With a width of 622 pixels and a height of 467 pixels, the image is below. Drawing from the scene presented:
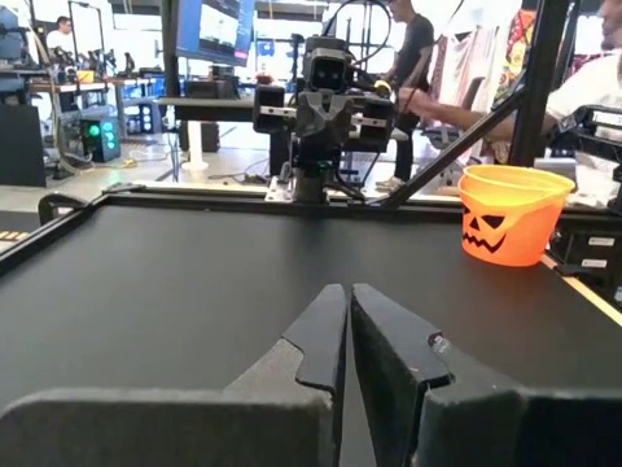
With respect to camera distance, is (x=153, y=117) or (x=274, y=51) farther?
(x=153, y=117)

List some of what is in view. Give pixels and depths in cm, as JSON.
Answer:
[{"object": "orange bucket", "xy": [511, 222], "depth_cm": 56.0}]

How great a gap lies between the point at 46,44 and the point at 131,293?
200.62 inches

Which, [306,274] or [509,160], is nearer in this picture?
[306,274]

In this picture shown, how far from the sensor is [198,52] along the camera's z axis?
4.490 ft

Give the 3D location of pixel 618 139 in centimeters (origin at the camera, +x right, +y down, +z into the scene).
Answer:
(57.3, -17.5, 77.8)

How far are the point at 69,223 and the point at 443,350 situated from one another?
2.242ft

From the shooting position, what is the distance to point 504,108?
702 mm

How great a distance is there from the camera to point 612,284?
793 millimetres

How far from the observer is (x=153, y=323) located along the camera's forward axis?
41.1 centimetres

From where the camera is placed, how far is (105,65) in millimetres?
5014

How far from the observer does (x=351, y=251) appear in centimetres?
61.0

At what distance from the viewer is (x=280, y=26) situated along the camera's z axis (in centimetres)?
444.9

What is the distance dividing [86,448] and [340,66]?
58.7 cm

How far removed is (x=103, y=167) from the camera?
4.731 m

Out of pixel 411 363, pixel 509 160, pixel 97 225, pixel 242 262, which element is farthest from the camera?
pixel 509 160

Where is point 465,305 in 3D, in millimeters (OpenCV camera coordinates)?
(175, 81, 474)

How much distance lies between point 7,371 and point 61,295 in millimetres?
127
